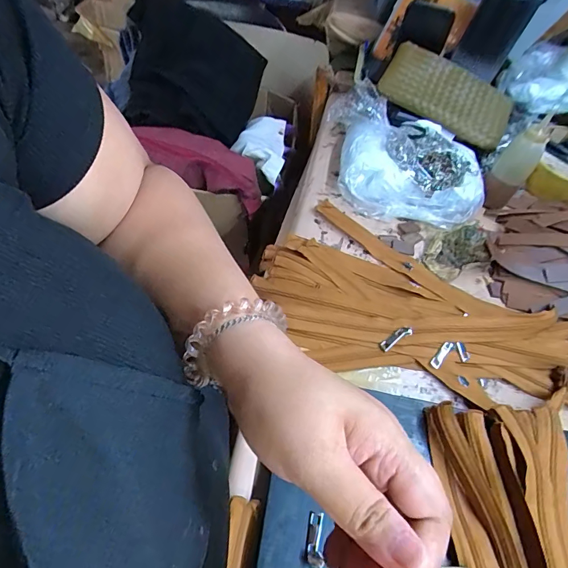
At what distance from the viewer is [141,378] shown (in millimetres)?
185

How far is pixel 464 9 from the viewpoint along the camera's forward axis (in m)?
0.65

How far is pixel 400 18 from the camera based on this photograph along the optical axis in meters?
0.68

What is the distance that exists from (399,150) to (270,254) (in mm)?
246

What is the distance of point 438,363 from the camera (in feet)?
1.46

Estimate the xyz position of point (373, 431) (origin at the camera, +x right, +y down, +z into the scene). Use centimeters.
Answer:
(4.1, 6.8, 18.8)

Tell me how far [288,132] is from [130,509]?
0.80m

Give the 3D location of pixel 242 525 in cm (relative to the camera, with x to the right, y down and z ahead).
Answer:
(-3.4, 19.9, 33.5)

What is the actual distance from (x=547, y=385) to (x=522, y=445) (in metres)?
0.12

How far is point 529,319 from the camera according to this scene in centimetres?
46.0

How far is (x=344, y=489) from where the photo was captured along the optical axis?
0.562ft

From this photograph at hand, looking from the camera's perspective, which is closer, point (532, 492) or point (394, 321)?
point (532, 492)

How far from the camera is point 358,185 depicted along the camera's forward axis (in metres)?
0.58

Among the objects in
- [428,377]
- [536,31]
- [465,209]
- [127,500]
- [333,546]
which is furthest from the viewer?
[536,31]

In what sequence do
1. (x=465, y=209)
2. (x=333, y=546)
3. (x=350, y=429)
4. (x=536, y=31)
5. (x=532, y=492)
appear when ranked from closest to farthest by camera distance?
(x=350, y=429)
(x=333, y=546)
(x=532, y=492)
(x=465, y=209)
(x=536, y=31)

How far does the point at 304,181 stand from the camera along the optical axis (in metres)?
0.62

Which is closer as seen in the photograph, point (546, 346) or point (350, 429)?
point (350, 429)

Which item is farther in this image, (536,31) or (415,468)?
(536,31)

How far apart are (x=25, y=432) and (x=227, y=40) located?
90.2 centimetres

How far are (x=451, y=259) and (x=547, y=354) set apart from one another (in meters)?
0.16

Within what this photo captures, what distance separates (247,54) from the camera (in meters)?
0.86

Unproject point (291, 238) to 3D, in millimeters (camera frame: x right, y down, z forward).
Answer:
(9, -59, 525)

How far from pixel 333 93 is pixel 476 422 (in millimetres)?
639
